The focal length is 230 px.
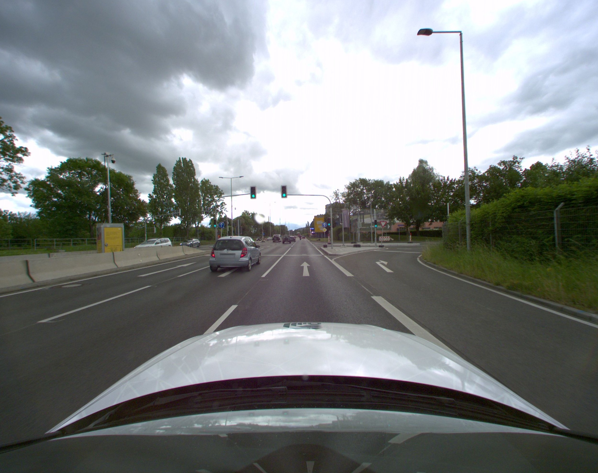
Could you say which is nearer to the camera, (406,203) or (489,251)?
(489,251)

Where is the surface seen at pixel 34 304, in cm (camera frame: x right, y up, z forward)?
(-616, -156, 542)

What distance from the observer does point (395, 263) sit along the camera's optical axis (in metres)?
13.0

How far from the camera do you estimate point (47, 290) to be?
6854 mm

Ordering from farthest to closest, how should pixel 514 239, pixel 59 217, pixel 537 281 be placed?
pixel 59 217 > pixel 514 239 > pixel 537 281

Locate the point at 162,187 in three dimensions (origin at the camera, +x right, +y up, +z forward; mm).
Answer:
(-26589, 9445, 44913)

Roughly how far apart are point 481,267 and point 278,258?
11.4 meters

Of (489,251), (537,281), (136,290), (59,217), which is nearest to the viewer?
(537,281)

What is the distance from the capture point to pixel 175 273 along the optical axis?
1007 centimetres

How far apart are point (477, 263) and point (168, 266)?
1391 cm

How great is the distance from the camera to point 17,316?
181 inches

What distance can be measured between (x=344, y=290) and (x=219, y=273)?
572cm

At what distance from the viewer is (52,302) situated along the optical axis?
562 cm

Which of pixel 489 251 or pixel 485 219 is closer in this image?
pixel 489 251

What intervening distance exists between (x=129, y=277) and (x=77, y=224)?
34.6 metres

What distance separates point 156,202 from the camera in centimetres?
4434

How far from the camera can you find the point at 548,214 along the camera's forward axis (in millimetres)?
7850

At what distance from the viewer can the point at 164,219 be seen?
45.3 m

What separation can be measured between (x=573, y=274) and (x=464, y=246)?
4780 mm

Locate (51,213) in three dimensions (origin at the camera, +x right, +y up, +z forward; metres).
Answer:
(-33.93, 3.06, 31.70)

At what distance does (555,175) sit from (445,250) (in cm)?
640

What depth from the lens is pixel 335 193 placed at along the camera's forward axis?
227 feet

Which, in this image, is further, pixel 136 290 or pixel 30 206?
pixel 30 206
